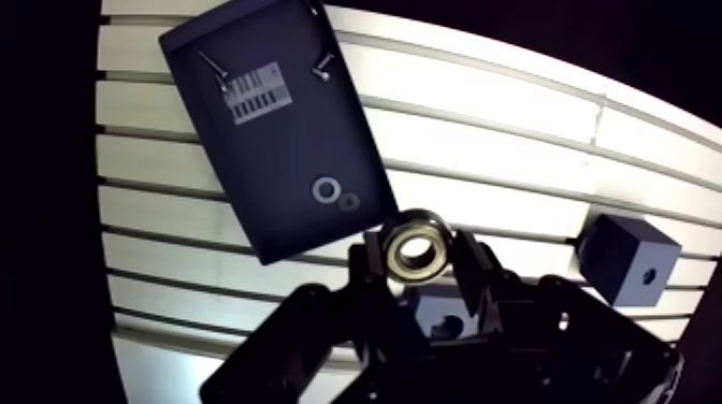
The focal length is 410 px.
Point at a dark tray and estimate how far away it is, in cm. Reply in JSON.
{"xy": [282, 127], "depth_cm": 32.8}
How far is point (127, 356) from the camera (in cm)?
40.4
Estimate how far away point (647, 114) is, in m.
0.345
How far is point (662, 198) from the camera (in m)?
0.375
